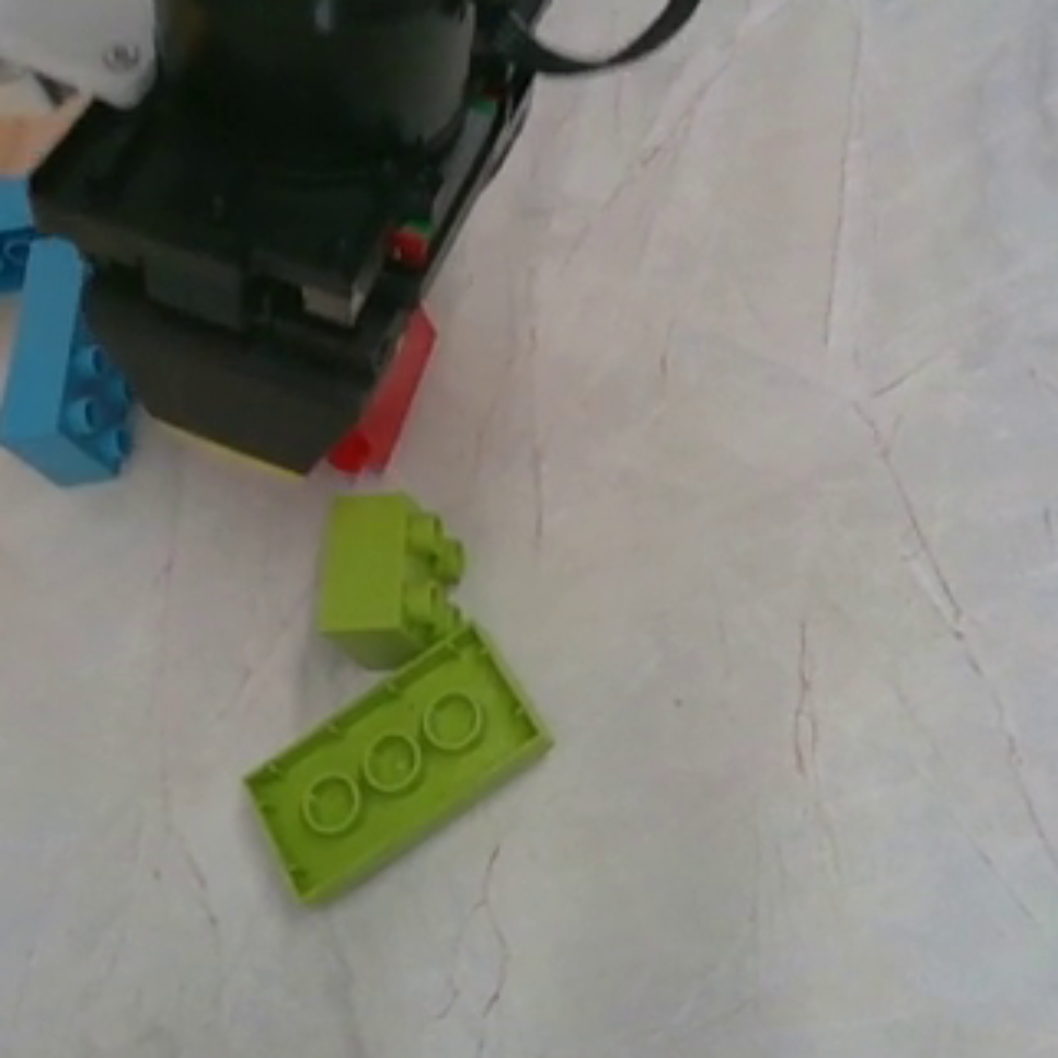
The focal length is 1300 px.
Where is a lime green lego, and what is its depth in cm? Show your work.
Pixel: (451, 727)
Opposite edges: (274, 850), (513, 682)
Size in the image = √((513 − 274)² + (850 − 682)²) = 292 px
True size ≈ 6.4 cm
Distance from the camera = focal length × true size ÷ size in the image = 1300 × 6.4 ÷ 292 = 28.5 cm
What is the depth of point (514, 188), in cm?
35.8
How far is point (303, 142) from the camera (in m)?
0.218
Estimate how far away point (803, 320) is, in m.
0.311
